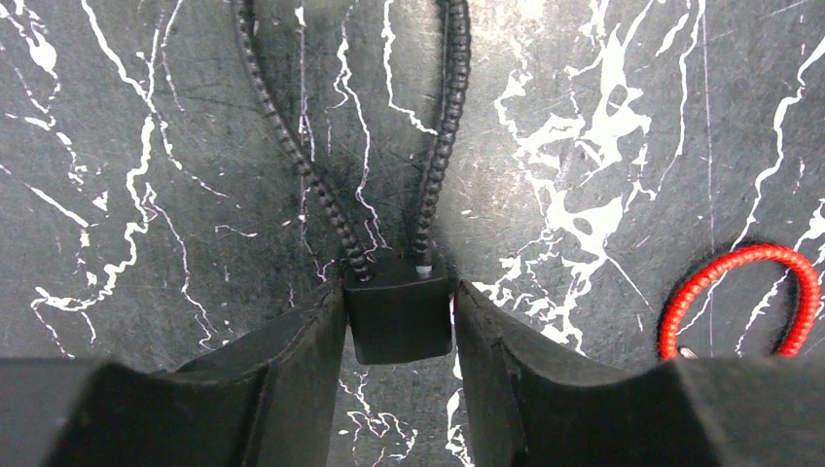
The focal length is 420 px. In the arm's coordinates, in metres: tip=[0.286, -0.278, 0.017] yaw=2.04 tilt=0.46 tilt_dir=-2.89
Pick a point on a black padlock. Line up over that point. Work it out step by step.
Black padlock: at (396, 304)
Going straight down, the gripper lands at: (398, 287)
Error right in the image ≈ -0.001 m
Error up in the image ≈ 0.002 m
Image right, in the arm's axes = (cos(yaw), sin(yaw)) = (cos(2.04), sin(2.04)) = (-0.452, 0.892)
Image up, in the arm's axes = (-sin(yaw), cos(yaw)) = (-0.892, -0.452)
Move = error right × image right + error up × image up = -0.001 × (-0.452, 0.892) + 0.002 × (-0.892, -0.452) = (-0.001, -0.002) m
Goal = tip + move = (0.286, -0.278) + (-0.001, -0.002) = (0.285, -0.280) m
Length of the move = √((-0.001)² + (-0.002)²) = 0.002 m
Already lined up (within 0.02 m)? 0.002 < 0.02, so yes
